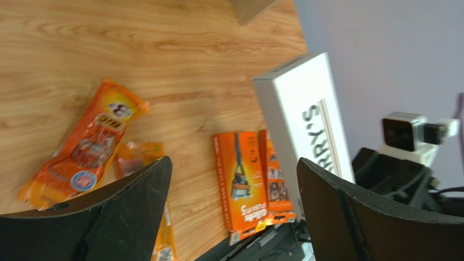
When laying out callouts, which side of the narrow orange BIC blister pack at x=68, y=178, left or right, is nearer the gripper?
A. right
B. left
Answer: A
After a left-right mirror of this image, would the narrow orange BIC blister pack sit in the right or left half?
A. left
B. right
Answer: B
